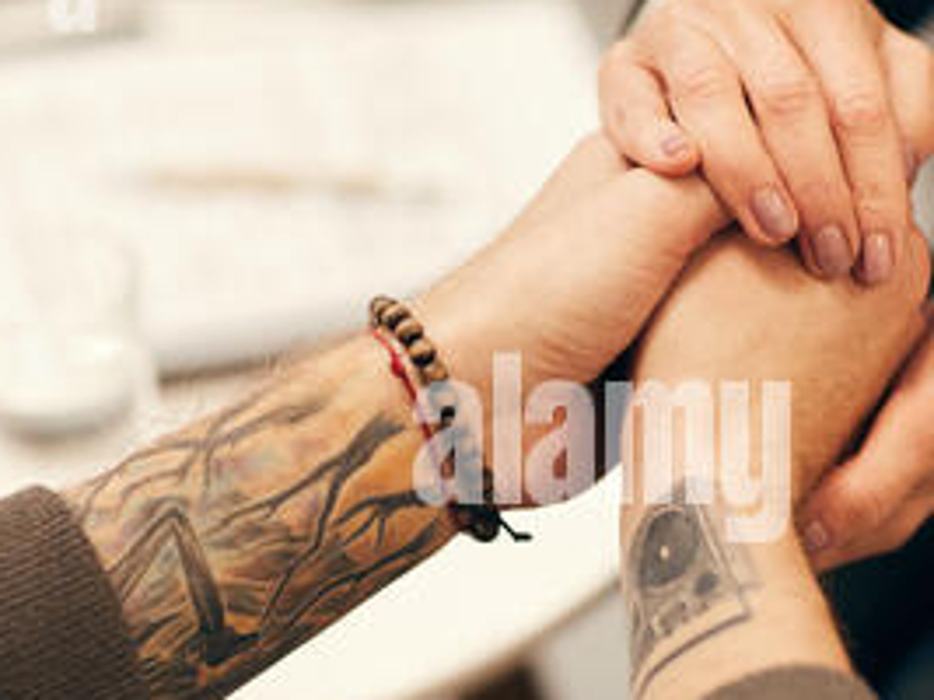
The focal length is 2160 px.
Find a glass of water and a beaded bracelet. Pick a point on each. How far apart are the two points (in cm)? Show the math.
Glass of water: pixel (50, 348), depth: about 71.5 cm
Beaded bracelet: pixel (442, 411), depth: about 67.0 cm
Offset in the image plane: about 13.5 cm
Depth offset = 71.5 - 67.0 = 4.5 cm
Straight-line distance = sqrt(offset in the image plane^2 + depth offset^2) = sqrt(13.5^2 + 4.5^2) = 14.2 cm
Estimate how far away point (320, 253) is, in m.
0.765
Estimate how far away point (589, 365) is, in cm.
69.2
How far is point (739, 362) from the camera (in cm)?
67.5
